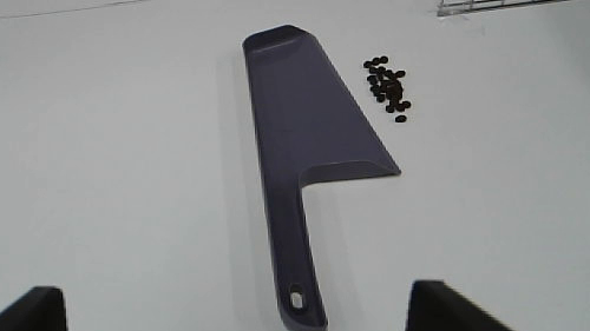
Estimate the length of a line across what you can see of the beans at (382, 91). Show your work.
True size ≈ 2.9 cm
Edges: (372, 94), (402, 86)
Size in the image = sqrt((402 - 372)^2 + (94 - 86)^2) = 31 px
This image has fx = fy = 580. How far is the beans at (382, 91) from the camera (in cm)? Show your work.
Distance = focal length * true size / size in the image = 580 * 2.9 / 31 = 54.3 cm
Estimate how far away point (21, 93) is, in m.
0.55
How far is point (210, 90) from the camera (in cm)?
53.5
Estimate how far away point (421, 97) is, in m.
0.51
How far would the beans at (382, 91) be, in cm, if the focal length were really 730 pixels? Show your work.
Distance = focal length * true size / size in the image = 730 * 2.9 / 31 = 68.3 cm
